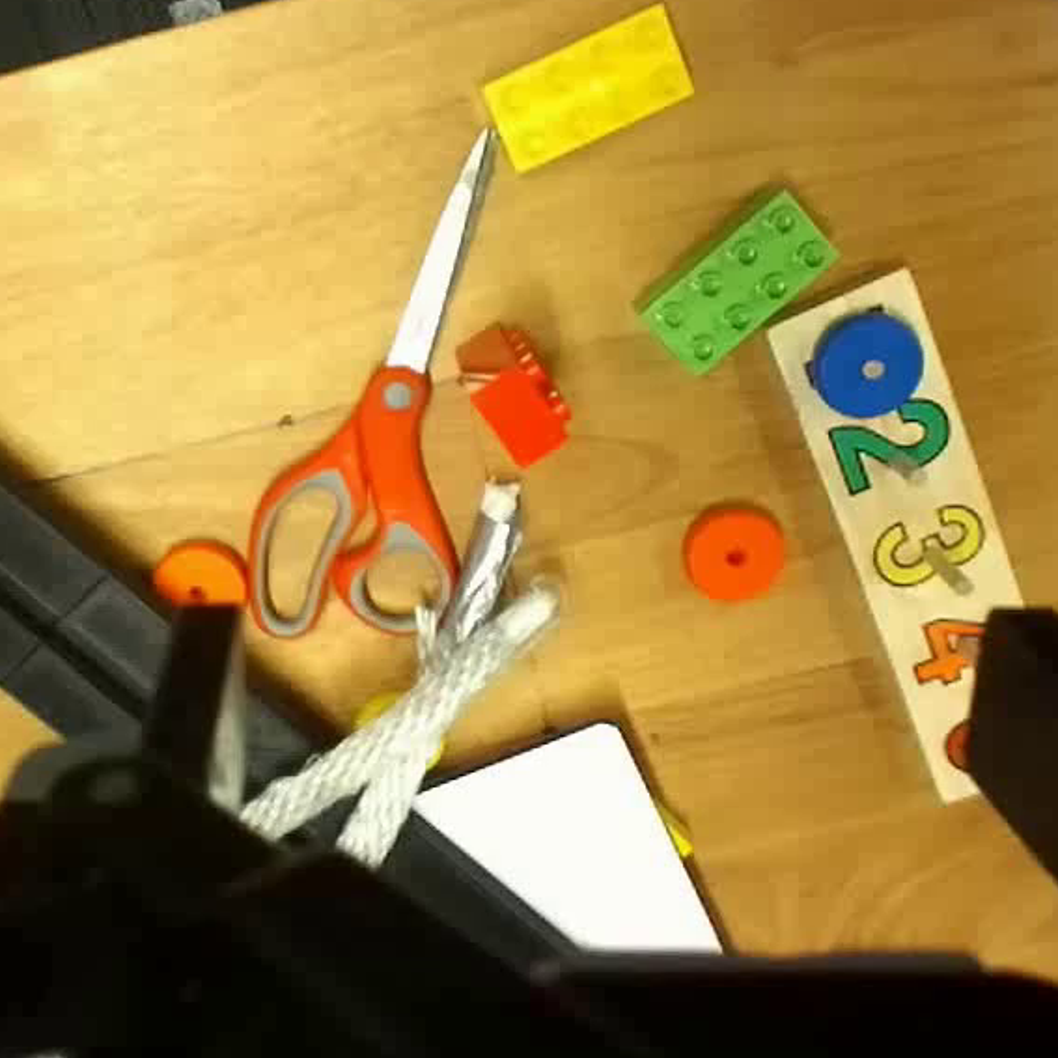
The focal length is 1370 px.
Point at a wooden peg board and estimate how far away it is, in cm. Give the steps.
Location: (890, 540)
Endpoints: (853, 564), (995, 511)
Apparent size = sqrt((995 - 853)**2 + (564 - 511)**2) = 152 px
Real size ~ 5.5 cm
Depth = focal length * real size / apparent size = 1370 * 5.5 / 152 = 49.6 cm
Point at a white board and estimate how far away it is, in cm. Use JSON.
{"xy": [584, 838], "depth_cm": 53.9}
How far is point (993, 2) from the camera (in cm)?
46.6
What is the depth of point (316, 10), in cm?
46.8
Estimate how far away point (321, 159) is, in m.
0.483
